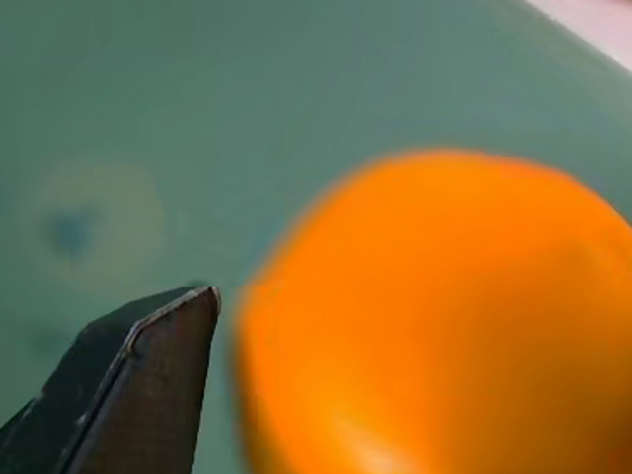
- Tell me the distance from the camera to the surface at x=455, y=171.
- Close to 3.9 in.
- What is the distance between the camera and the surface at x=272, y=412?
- Around 3.4 in.
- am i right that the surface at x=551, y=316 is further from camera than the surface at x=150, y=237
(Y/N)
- N
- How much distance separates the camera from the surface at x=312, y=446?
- Somewhere near 3.2 in.
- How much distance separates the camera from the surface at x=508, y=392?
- Depth: 3.1 in.
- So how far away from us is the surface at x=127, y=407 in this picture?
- That's 2.7 in.
